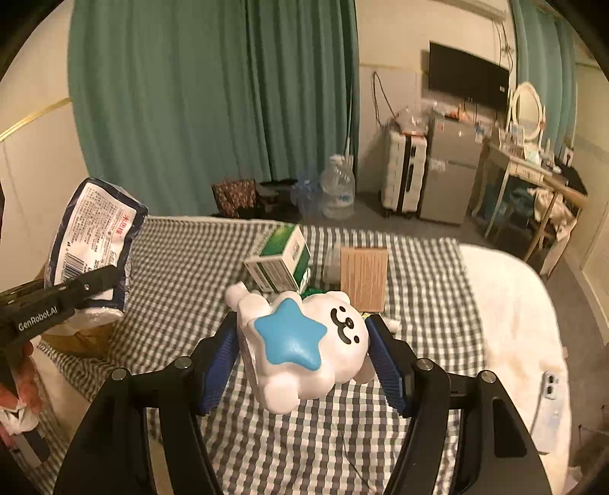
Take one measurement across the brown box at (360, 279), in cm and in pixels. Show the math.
True size ≈ 7.2 cm
Edges: (340, 279), (386, 281)
Size in the image = √((386 - 340)² + (281 - 279)²) = 46 px
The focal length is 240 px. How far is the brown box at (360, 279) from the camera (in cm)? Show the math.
Depth = focal length × true size / size in the image = 240 × 7.2 / 46 = 37.6 cm
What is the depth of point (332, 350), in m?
0.084
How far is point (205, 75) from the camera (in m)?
1.110
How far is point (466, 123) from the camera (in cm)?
109.5
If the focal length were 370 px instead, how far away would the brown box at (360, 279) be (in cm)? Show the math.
Depth = focal length × true size / size in the image = 370 × 7.2 / 46 = 57.9 cm
